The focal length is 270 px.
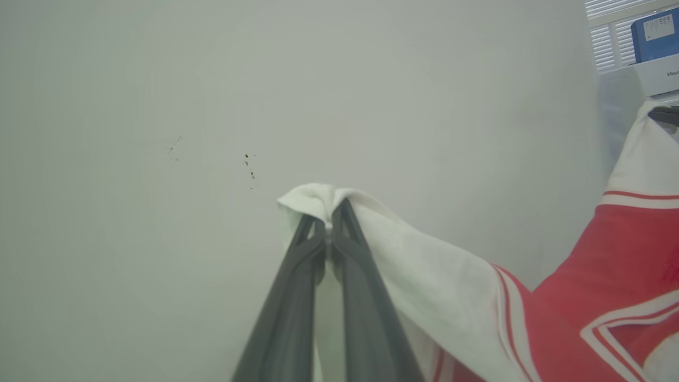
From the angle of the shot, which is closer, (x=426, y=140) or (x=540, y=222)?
(x=426, y=140)

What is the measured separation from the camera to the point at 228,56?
355 millimetres

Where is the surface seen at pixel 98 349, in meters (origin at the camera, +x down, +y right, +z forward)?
(0.189, -0.287, 0.302)

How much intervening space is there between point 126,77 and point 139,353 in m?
0.343

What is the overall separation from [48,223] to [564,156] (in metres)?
0.998

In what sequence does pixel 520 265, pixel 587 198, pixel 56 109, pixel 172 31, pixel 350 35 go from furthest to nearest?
1. pixel 587 198
2. pixel 520 265
3. pixel 350 35
4. pixel 172 31
5. pixel 56 109

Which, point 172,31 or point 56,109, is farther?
point 172,31

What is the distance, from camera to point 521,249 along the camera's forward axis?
0.577 m

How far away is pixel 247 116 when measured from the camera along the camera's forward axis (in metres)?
0.367

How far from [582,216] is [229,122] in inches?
33.34

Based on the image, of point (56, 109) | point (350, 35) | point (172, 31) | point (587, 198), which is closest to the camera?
point (56, 109)

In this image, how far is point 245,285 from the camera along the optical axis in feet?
1.200

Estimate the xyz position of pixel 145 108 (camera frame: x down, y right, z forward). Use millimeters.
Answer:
(-103, -243, 321)

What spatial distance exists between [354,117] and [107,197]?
34.8 cm

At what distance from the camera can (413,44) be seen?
477 millimetres

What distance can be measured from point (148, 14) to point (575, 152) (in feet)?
3.061

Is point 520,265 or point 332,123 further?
point 520,265

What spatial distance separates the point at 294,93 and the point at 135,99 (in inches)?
7.95

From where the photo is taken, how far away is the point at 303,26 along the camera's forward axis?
394 millimetres

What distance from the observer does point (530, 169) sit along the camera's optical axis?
0.600 m

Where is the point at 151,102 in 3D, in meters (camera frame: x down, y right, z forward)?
(-0.111, -0.236, 0.323)

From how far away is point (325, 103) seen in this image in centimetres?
40.9

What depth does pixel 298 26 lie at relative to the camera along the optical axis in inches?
15.41
